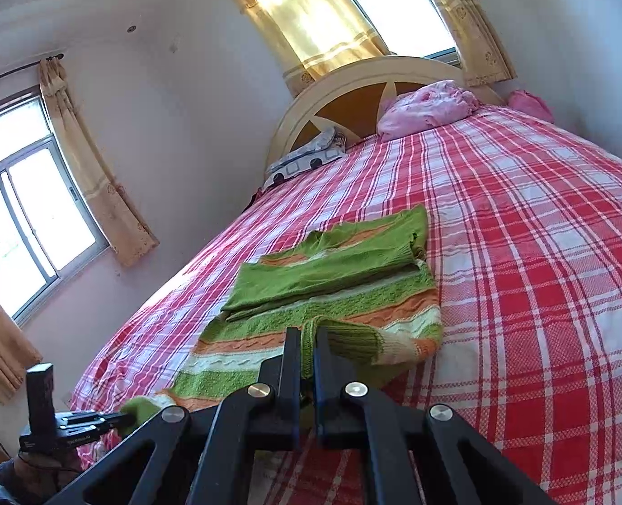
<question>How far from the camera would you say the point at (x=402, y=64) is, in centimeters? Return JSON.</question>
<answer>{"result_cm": 136.1}</answer>
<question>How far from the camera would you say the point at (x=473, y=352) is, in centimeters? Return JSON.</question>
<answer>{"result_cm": 20.1}</answer>
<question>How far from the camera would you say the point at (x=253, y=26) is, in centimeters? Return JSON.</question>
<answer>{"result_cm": 154.1}</answer>
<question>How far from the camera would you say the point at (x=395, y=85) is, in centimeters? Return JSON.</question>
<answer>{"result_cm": 146.0}</answer>
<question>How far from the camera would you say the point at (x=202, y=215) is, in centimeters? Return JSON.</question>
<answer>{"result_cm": 212.4}</answer>
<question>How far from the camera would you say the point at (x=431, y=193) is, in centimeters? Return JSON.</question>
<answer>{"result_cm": 53.4}</answer>
